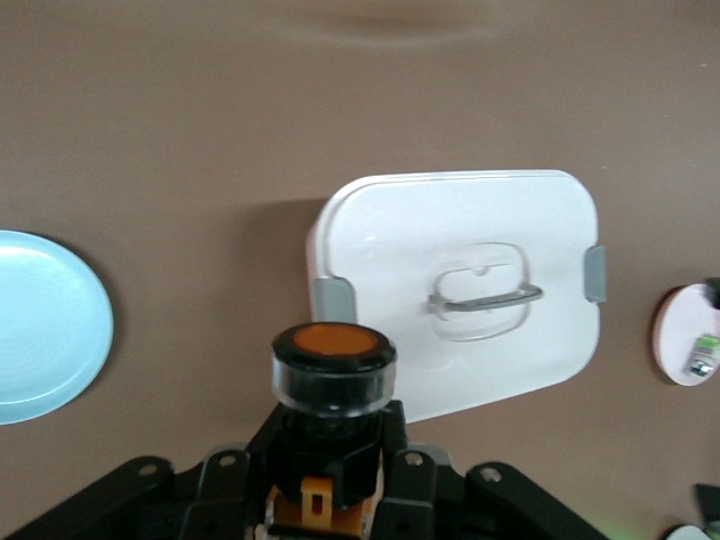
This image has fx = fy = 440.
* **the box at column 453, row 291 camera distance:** 43cm.
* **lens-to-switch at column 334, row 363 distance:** 12cm.
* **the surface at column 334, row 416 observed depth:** 12cm.
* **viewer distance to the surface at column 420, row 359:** 42cm.
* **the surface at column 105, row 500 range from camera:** 10cm.
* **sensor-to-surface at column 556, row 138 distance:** 66cm.
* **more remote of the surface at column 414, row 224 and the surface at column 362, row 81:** The surface at column 362, row 81.
